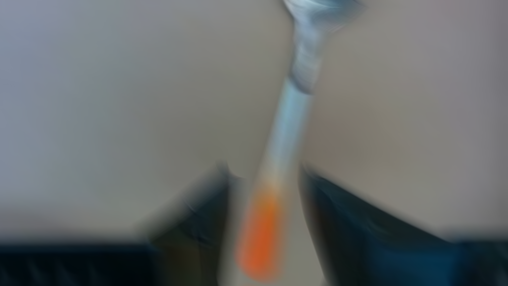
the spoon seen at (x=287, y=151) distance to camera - 5.2 inches
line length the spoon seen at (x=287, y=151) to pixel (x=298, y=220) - 1.7 inches
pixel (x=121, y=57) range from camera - 4.3 inches
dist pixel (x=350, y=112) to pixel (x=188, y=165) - 3.3 inches
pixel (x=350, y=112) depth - 5.1 inches
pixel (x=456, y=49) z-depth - 4.9 inches
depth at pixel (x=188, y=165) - 5.1 inches
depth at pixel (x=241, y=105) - 4.8 inches
